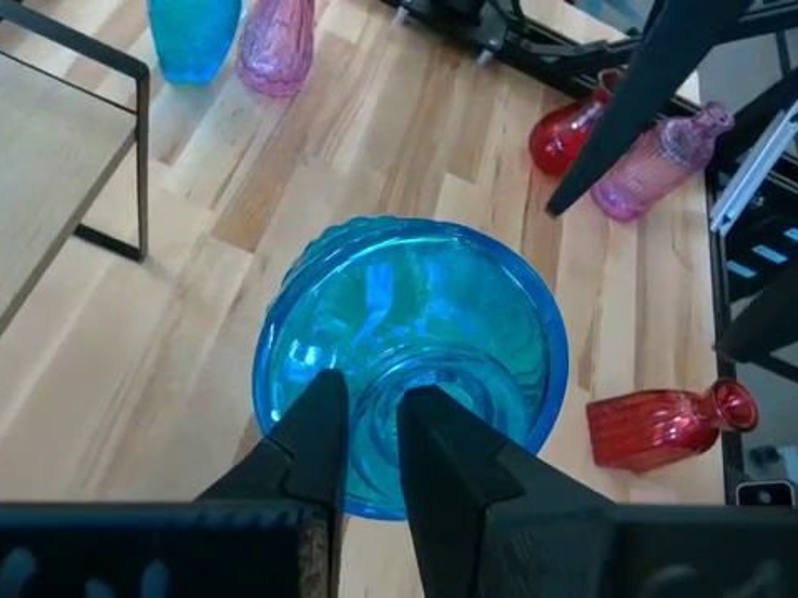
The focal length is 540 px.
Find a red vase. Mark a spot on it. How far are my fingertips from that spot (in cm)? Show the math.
Where the fingertips would meet: at (377, 397), depth ≈ 11.0 cm
Red vase: at (654, 426), depth ≈ 39.4 cm
Ahead = object depth - fingertip depth = 39.4 - 11.0 = 28.4 cm
Right of the fingertips ≈ 23.1 cm
Down from the fingertips ≈ 7.1 cm
Distance = √(ahead² + right² + down²) = √(28.4² + 23.1² + 7.1²) = 37.3 cm
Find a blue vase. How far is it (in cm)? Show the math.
Position in the image: (182, 30)
Edges: (155, 42), (231, 42)
Span in pixels = 231 - 155 = 76 px
Physical span ≈ 6.1 cm
Distance = focal length × physical span / span in pixels = 540 × 6.1 / 76 = 43.3 cm
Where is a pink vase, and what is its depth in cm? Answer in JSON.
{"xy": [669, 155], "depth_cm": 50.4}
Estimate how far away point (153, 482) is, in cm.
33.8
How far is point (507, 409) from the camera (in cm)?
11.1
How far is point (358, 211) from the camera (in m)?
0.47
